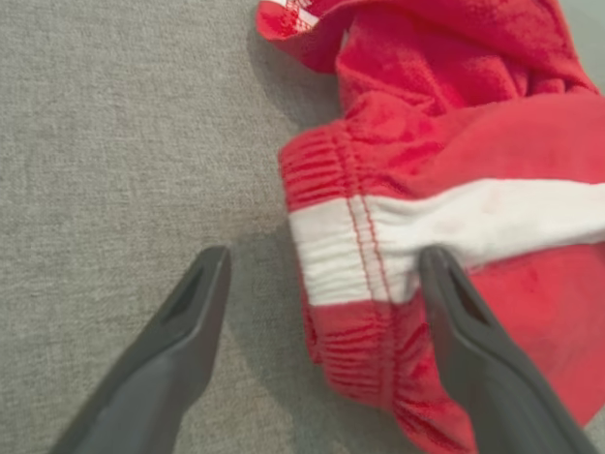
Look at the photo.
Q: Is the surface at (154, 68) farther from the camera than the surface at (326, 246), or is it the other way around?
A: surface at (154, 68)
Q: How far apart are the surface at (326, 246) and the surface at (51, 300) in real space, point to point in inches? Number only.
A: 2.7
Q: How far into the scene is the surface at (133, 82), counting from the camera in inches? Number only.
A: 6.2
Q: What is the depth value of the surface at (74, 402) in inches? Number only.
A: 4.2
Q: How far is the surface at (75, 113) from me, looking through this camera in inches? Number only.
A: 5.6
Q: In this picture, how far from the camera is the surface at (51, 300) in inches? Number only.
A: 4.5
